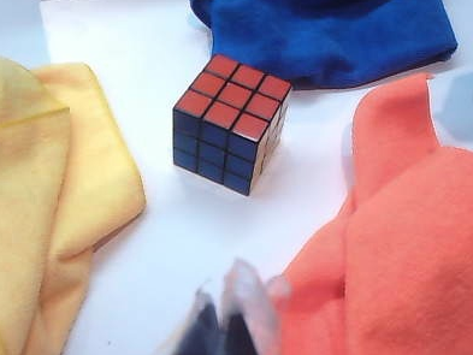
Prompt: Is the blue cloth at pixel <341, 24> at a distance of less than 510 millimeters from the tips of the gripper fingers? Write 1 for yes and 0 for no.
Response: 1

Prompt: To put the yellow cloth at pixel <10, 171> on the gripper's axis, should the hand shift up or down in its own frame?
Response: down

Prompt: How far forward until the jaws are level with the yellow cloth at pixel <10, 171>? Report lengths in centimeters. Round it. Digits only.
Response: 19

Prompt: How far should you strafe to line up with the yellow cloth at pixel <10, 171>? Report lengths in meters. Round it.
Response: left by 0.14

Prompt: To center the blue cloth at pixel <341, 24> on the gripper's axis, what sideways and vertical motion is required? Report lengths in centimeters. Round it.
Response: right by 6, down by 8

